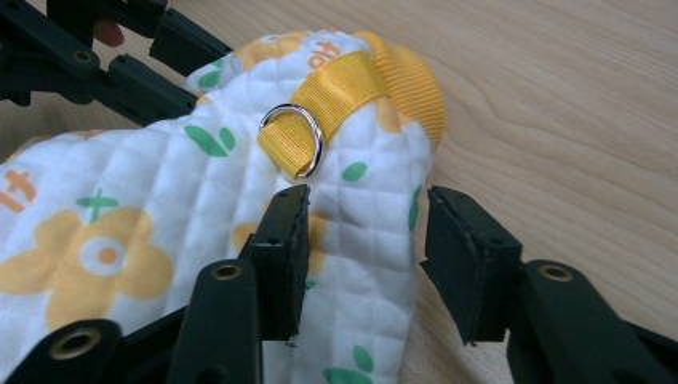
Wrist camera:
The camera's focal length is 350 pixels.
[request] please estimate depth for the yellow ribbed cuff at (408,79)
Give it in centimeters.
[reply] 12.6 cm
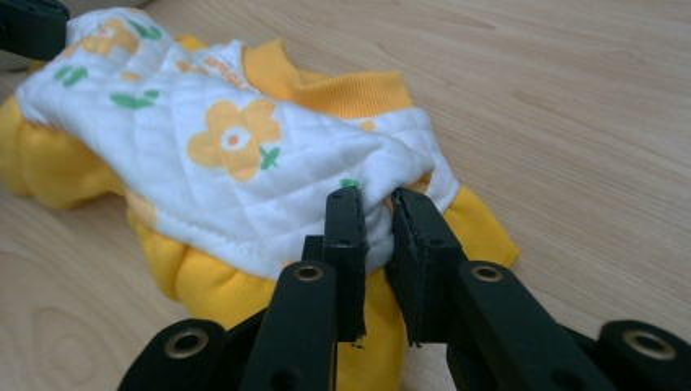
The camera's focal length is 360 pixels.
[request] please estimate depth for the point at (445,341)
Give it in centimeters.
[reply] 7.8 cm
